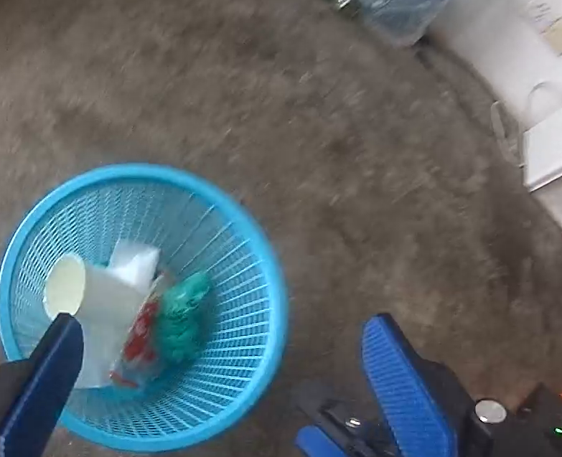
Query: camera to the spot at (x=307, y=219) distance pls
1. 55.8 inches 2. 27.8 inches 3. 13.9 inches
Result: 2.
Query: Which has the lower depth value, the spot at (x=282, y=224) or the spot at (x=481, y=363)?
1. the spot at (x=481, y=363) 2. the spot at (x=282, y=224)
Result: 2.
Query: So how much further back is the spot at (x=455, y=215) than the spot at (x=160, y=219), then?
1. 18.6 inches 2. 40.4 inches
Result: 1.
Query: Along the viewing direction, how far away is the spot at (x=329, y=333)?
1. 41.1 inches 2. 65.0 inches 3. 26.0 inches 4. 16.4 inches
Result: 3.
